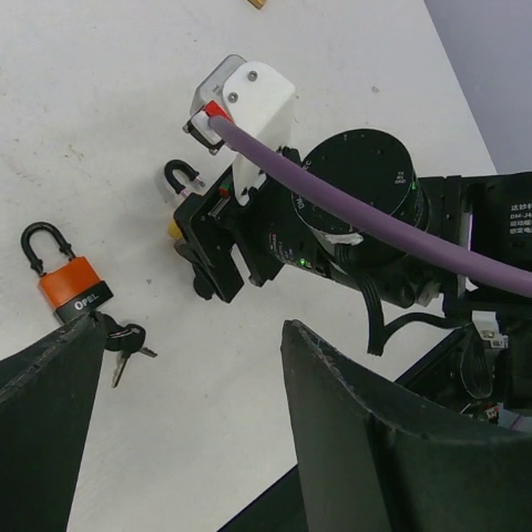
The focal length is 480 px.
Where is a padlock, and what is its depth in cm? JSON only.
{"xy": [77, 293], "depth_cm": 37.0}
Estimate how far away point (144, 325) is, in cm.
41.6
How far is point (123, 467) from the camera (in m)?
0.389
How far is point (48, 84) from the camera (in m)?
0.410
